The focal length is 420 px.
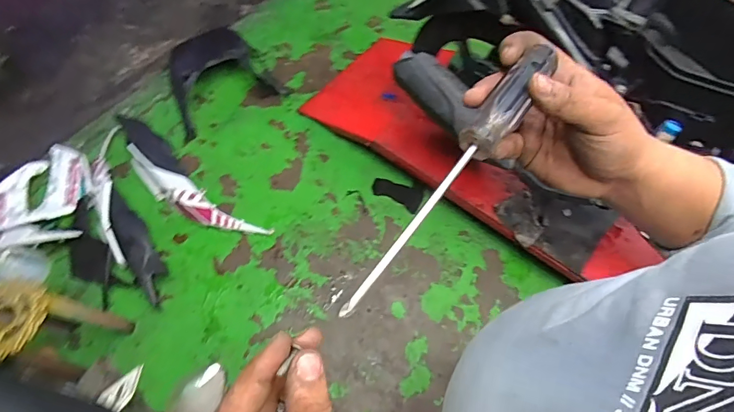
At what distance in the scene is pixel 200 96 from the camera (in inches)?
76.01

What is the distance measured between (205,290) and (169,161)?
1.837 ft

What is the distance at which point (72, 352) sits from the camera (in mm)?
1389

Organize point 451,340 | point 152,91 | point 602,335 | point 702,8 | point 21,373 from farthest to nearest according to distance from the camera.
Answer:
point 152,91 → point 451,340 → point 21,373 → point 702,8 → point 602,335

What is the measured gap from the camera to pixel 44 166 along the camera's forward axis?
1773 millimetres

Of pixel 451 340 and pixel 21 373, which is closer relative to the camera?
pixel 21 373

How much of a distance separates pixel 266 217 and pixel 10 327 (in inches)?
31.28

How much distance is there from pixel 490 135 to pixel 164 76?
206.4 cm

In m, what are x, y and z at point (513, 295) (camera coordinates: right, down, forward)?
(0.493, 0.303, 1.412)

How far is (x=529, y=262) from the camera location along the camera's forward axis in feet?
4.75

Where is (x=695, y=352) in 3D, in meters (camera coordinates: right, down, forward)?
(0.160, 0.071, 0.204)

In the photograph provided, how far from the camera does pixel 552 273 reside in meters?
1.40

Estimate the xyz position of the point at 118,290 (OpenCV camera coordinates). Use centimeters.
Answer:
(-87.3, 29.7, 147.4)

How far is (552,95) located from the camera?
28.2 cm

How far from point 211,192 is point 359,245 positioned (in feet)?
2.07

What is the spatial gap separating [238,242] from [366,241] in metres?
0.47

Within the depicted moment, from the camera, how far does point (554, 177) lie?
34.7cm

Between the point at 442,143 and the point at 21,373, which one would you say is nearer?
the point at 21,373

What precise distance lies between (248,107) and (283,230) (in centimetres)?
61.6

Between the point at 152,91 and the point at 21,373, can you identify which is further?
the point at 152,91

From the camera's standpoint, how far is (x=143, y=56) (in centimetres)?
215.7

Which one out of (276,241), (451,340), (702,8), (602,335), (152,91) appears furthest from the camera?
(152,91)

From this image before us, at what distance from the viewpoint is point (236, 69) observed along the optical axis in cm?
181.9
